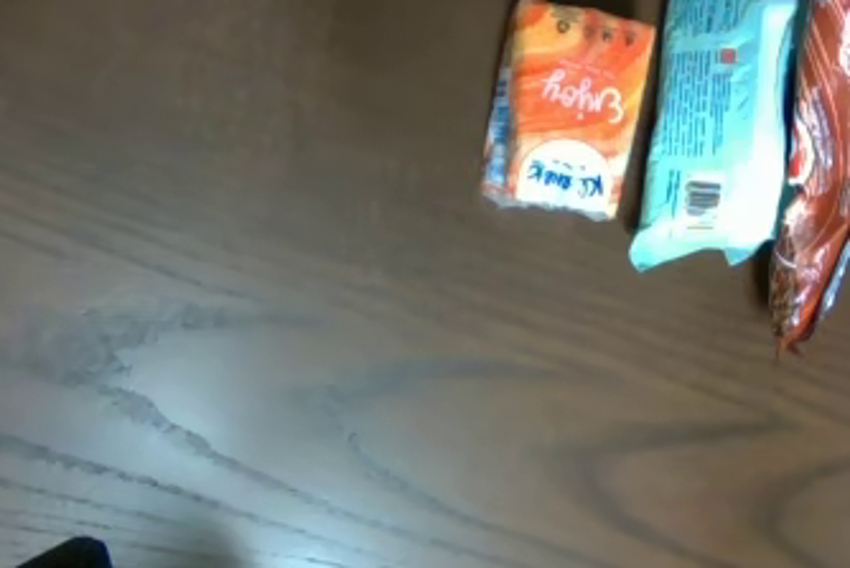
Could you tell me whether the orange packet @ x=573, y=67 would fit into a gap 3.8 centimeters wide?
Nope
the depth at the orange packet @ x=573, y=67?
About 30.2 centimeters
